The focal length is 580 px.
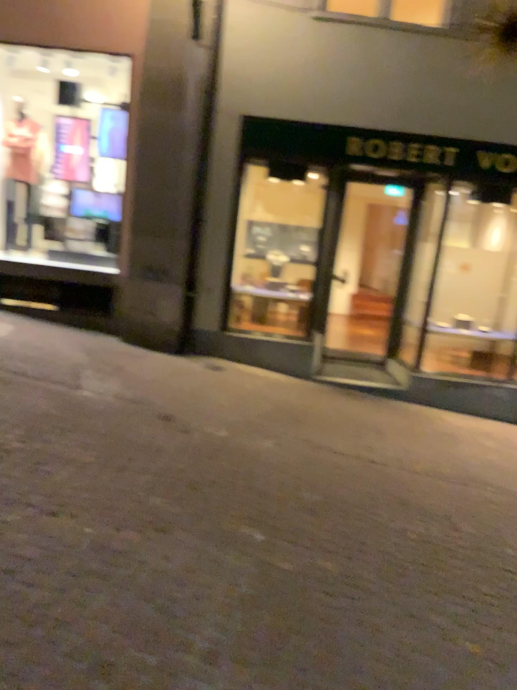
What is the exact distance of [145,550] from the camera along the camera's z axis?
2537 millimetres

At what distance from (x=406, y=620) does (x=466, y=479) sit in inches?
93.0

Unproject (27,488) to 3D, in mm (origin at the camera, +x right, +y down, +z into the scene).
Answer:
(-1137, 741, 2857)

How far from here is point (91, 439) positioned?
12.2ft

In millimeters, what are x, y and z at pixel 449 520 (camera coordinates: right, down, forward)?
(1253, 1190, 3775)

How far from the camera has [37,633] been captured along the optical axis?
1869 mm

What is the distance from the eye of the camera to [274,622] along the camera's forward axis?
2250 mm

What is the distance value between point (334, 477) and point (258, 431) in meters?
0.92

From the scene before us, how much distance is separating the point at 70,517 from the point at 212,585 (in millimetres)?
753

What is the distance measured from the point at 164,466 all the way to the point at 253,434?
1247mm

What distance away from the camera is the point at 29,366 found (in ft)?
16.1

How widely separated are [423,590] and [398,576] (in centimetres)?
13

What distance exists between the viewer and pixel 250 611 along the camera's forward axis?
2.28 metres

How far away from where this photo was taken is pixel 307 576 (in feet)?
8.72

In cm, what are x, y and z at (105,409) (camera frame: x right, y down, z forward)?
(-116, 55, 439)

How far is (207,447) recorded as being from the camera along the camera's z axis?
4121 mm

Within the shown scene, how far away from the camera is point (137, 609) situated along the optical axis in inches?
83.5
